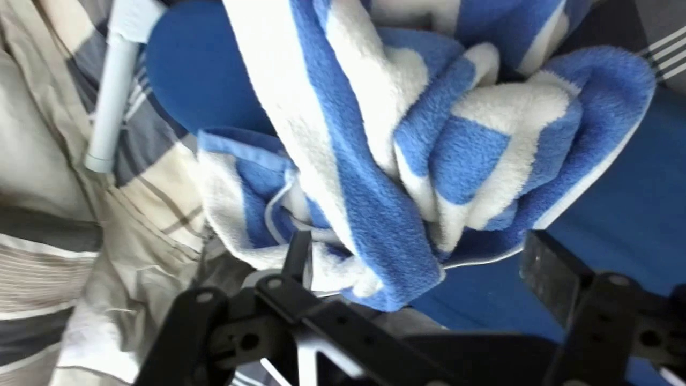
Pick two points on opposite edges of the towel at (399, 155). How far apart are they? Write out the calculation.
Actual span ~ 35.7 cm
Edges: (198, 155), (616, 155)
Apparent span = 616 - 198 = 418 px
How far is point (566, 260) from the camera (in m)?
0.13
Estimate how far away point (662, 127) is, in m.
0.40
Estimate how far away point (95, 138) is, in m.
0.47
